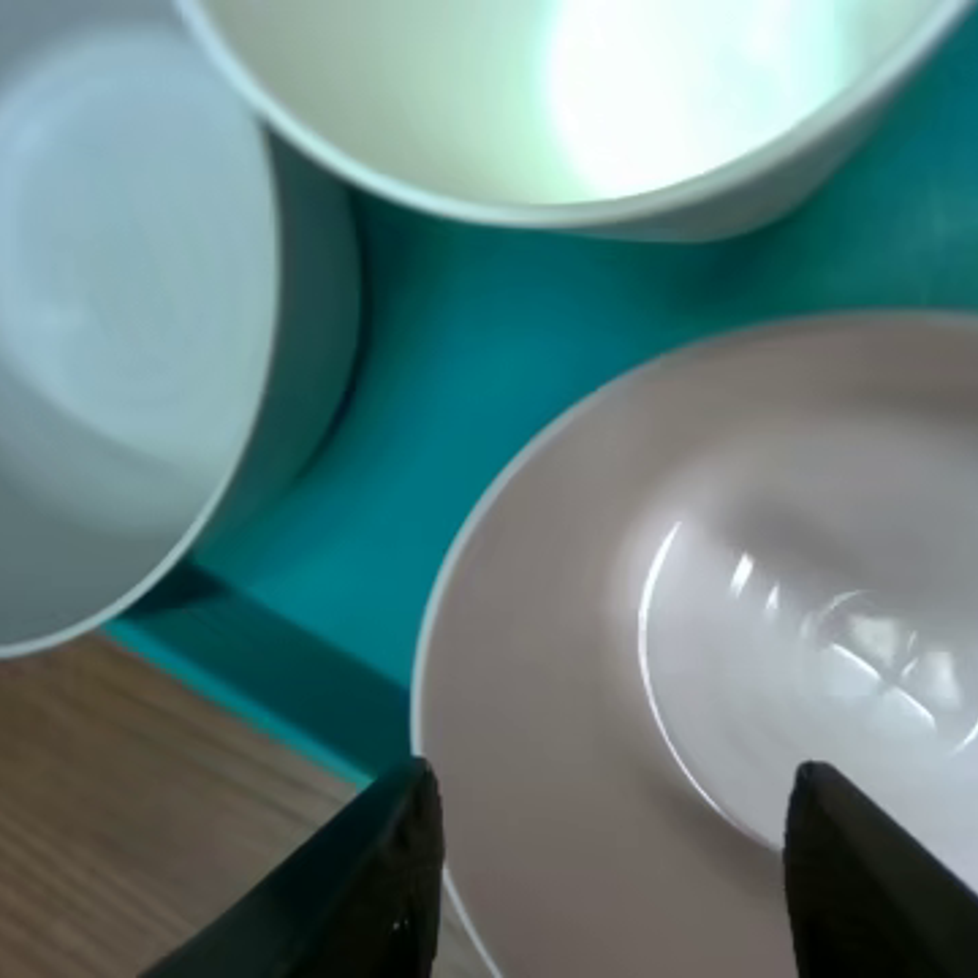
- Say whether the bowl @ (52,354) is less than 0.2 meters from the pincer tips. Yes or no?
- Yes.
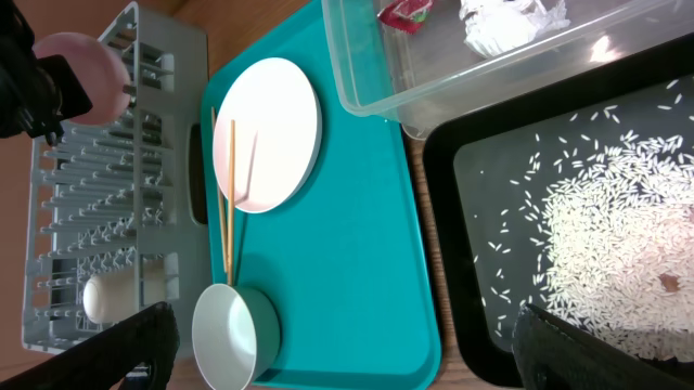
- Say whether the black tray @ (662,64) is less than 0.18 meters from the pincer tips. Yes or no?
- No.
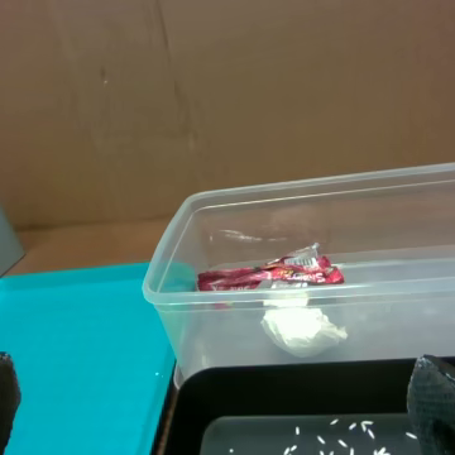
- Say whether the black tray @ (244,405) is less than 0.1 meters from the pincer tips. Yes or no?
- No.
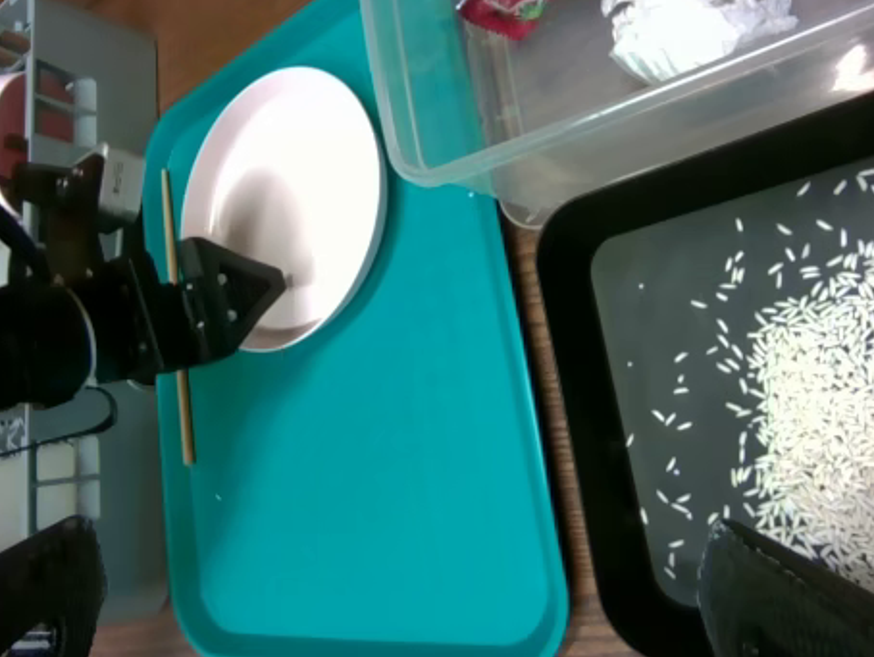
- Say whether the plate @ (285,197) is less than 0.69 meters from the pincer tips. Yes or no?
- Yes.
